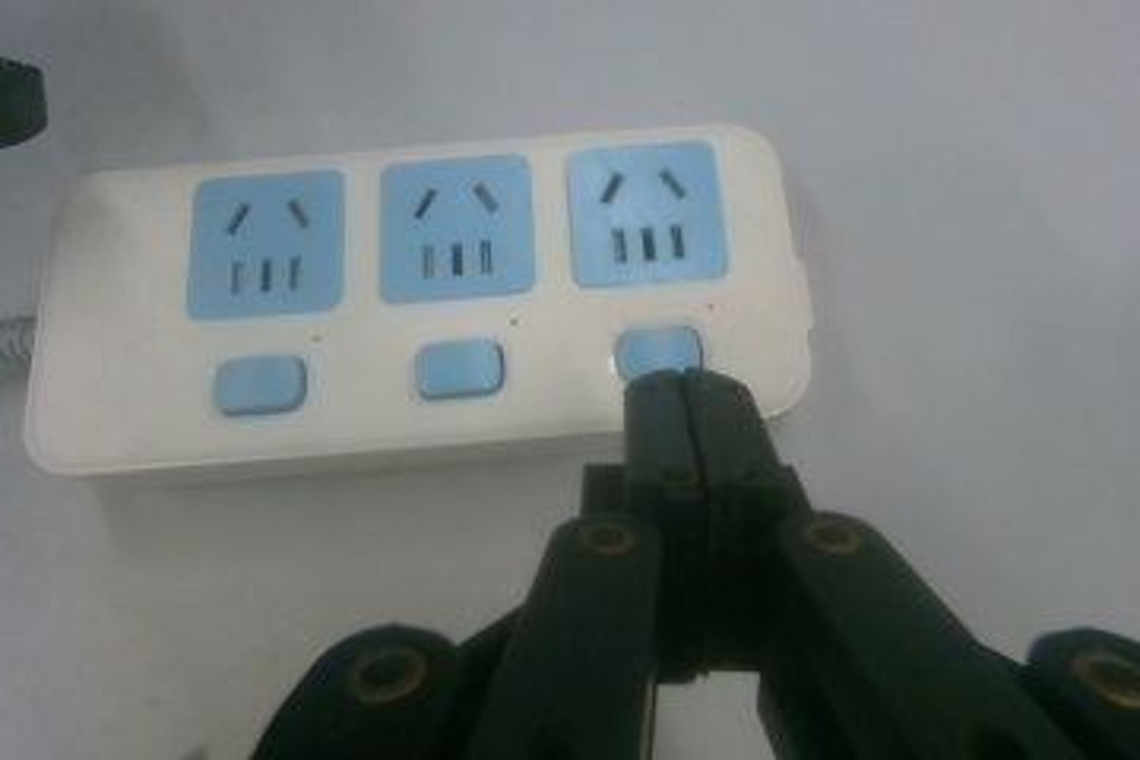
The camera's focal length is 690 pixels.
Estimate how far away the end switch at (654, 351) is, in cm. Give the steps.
True size ≈ 1.9 cm
Edge pixels: (614, 358), (702, 345)
Apparent size = √((702 - 614)² + (358 - 345)²) = 89 px
Distance = focal length × true size / apparent size = 690 × 1.9 / 89 = 14.7 cm
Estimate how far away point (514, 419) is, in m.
0.14
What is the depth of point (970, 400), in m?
0.17
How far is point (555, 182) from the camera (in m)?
0.15
